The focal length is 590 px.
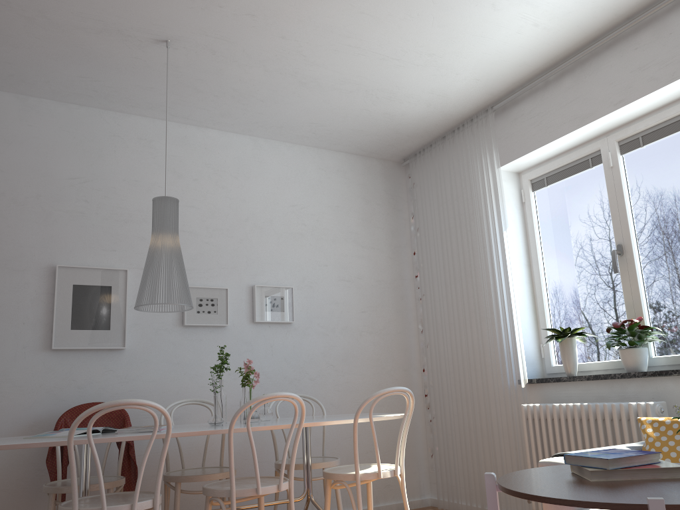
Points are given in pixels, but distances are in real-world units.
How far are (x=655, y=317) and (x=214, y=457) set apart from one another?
9.53ft

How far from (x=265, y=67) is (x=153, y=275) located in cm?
149

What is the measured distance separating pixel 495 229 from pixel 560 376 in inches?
43.0

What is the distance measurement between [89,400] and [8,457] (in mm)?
516

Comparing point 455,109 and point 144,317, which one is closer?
point 144,317

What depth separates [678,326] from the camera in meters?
3.32

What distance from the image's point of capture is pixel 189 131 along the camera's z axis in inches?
172

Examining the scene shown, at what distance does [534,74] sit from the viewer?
3.91m

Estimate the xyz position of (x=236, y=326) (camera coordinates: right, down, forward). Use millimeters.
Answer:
(-744, 438, 4218)

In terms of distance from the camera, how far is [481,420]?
416cm

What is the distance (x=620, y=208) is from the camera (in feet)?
11.9

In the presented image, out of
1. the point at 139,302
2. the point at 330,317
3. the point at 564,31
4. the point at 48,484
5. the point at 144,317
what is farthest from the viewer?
the point at 330,317

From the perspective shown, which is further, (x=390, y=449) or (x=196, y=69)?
(x=390, y=449)

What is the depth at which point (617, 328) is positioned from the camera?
340cm

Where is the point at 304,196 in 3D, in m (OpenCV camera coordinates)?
(-0.29, -0.56, 4.73)

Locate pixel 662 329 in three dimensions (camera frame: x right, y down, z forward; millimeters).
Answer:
(1861, 368, 3399)

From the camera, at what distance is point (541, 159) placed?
415 centimetres

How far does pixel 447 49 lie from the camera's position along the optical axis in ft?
11.7

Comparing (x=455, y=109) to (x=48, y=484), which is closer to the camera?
(x=48, y=484)

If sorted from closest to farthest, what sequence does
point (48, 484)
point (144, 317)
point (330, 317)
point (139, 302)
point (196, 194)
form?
point (139, 302)
point (48, 484)
point (144, 317)
point (196, 194)
point (330, 317)

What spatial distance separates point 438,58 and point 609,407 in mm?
2271

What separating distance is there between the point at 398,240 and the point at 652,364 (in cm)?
228

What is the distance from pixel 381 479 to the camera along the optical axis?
14.9 feet
